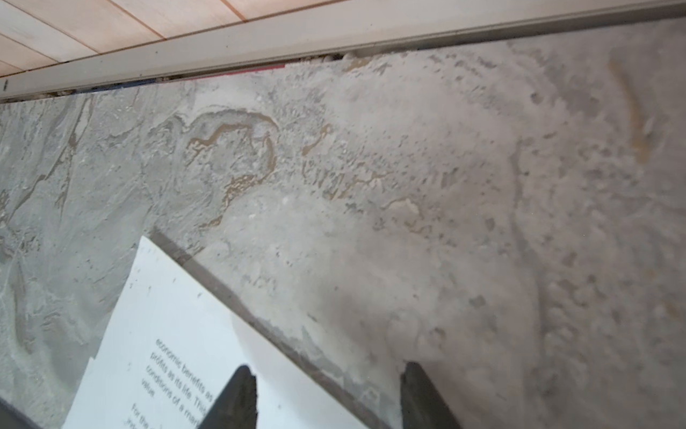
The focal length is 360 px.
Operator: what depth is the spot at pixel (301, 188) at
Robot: about 12.7 cm
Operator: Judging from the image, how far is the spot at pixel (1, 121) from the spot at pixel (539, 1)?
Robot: about 36.5 cm
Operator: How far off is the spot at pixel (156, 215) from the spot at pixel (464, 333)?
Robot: about 13.7 cm
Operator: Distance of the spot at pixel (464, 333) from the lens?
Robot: about 9.8 cm
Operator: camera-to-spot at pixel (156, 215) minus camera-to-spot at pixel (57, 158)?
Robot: about -5.1 cm
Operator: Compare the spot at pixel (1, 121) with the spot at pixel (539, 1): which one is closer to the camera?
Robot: the spot at pixel (539, 1)
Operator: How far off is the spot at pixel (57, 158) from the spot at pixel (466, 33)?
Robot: about 24.1 cm
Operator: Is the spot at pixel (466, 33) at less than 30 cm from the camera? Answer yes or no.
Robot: yes
